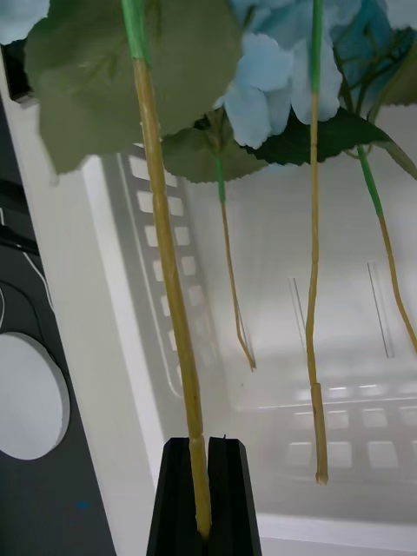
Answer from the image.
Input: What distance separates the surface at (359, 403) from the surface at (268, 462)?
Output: About 8.9 cm
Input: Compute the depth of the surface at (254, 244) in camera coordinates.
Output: About 28.7 cm
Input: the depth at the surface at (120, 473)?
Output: About 37.3 cm
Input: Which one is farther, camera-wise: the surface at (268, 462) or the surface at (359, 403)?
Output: The surface at (359, 403)
